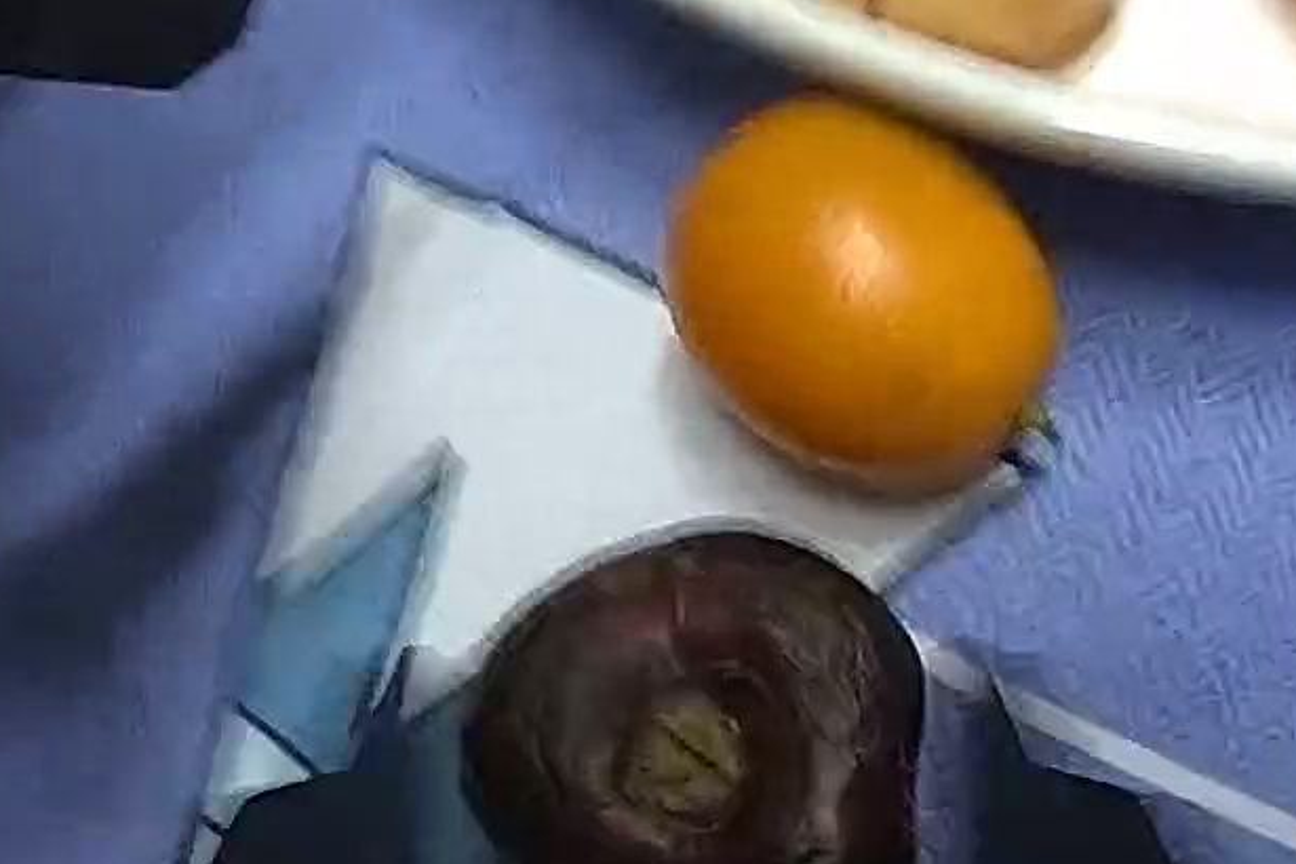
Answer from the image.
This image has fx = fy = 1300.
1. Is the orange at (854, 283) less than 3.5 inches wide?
yep
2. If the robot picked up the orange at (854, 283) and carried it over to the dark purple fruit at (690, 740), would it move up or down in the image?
down
